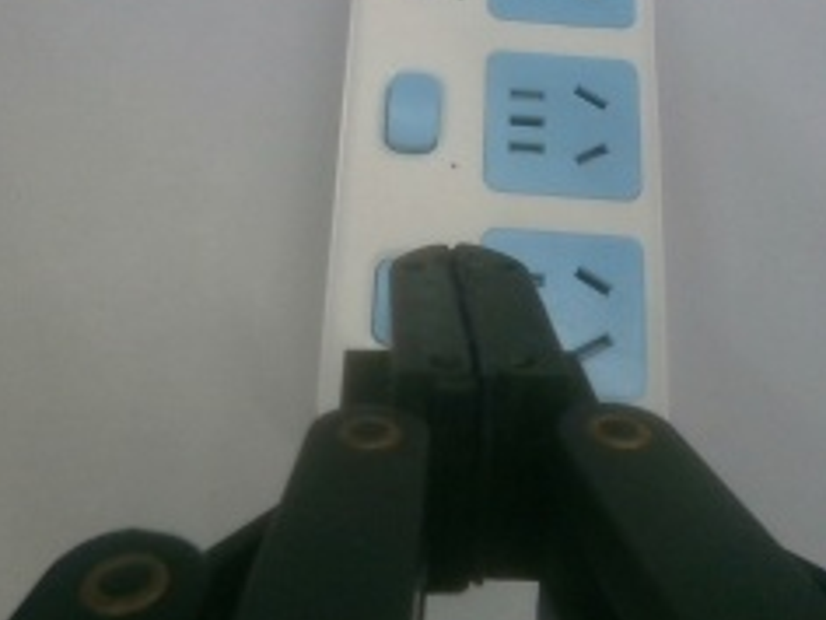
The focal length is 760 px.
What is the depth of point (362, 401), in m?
0.087
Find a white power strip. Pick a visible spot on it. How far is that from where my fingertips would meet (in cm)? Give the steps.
Where the fingertips would meet: at (444, 299), depth ≈ 11.2 cm
White power strip: at (502, 85), depth ≈ 17.1 cm
Ahead = object depth − fingertip depth = 17.1 − 11.2 = 5.9 cm
Right of the fingertips ≈ 1.8 cm
Down from the fingertips ≈ -4.4 cm
Straight-line distance = √(ahead² + right² + down²) = √(5.9² + 1.8² + (-4.4)²) = 7.6 cm
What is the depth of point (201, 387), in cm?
17.9
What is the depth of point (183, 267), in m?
0.187
